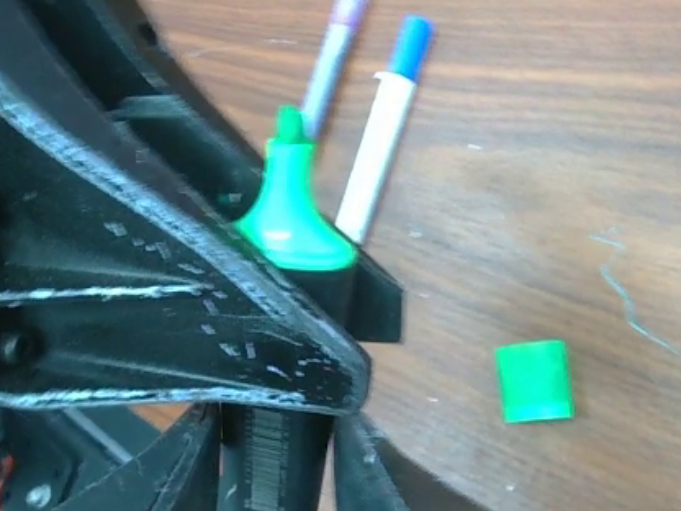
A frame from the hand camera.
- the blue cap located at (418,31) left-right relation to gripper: right
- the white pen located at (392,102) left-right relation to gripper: right
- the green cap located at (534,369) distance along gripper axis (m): 0.07
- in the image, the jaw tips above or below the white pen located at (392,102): below
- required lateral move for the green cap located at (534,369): right
